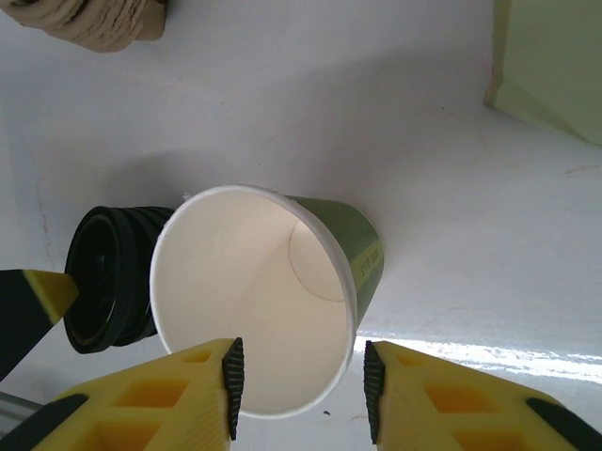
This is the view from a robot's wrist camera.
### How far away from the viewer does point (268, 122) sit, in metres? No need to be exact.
0.24 metres.

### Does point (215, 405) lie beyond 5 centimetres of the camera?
Yes.

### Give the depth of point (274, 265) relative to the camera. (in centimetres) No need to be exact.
23 centimetres.

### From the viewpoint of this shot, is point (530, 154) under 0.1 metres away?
No.

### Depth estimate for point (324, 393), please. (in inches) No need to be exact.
5 inches.

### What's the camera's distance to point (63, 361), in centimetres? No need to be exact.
38 centimetres.

